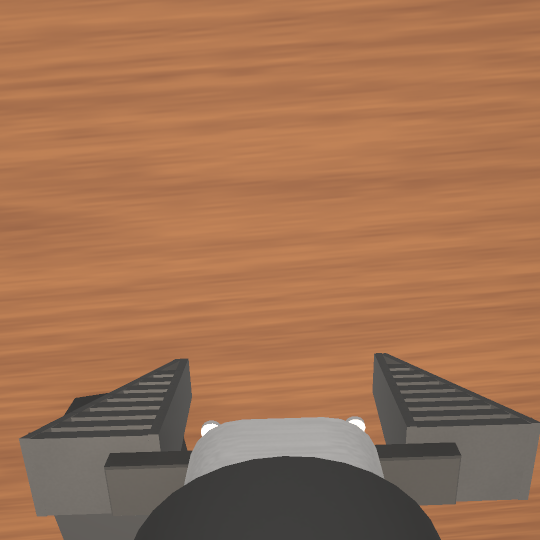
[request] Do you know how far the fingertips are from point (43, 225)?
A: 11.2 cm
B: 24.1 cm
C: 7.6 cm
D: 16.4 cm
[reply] D: 16.4 cm
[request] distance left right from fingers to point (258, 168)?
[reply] 1.0 cm to the left
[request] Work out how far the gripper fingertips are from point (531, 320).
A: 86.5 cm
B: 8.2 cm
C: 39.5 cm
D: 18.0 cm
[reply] D: 18.0 cm
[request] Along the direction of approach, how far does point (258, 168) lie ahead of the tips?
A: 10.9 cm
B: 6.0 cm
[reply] A: 10.9 cm
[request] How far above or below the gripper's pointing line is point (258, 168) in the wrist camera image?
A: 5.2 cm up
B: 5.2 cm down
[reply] A: 5.2 cm up
